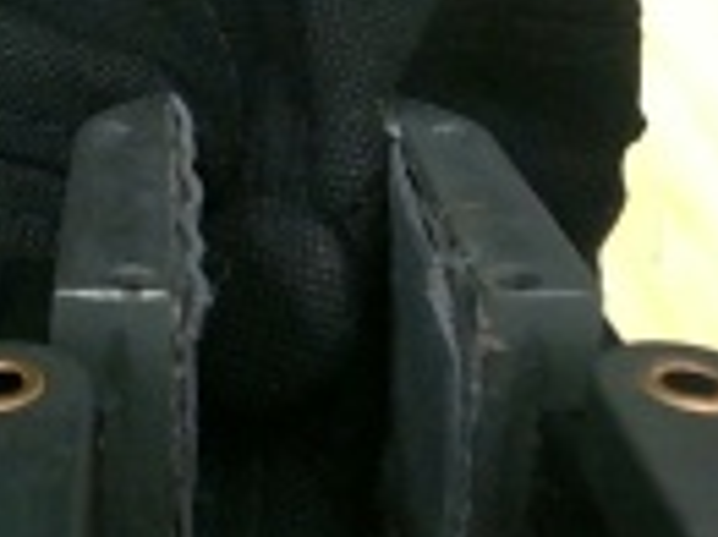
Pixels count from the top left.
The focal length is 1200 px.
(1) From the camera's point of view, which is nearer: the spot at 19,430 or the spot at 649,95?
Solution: Of the spot at 19,430 and the spot at 649,95, nearest the camera position is the spot at 19,430.
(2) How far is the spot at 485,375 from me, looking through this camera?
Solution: Judging by eye, the spot at 485,375 is 81 mm from the camera.
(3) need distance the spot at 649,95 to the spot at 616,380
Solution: The straight-line distance between the spot at 649,95 and the spot at 616,380 is 405 mm.
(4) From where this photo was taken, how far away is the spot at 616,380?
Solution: The spot at 616,380 lies at roughly 76 mm from the camera.
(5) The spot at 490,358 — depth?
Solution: The image puts the spot at 490,358 at a depth of 80 mm.
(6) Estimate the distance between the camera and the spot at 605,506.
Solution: The z-distance from the camera to the spot at 605,506 is 70 mm.
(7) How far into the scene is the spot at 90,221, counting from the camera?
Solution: The distance from the camera to the spot at 90,221 is 84 mm.
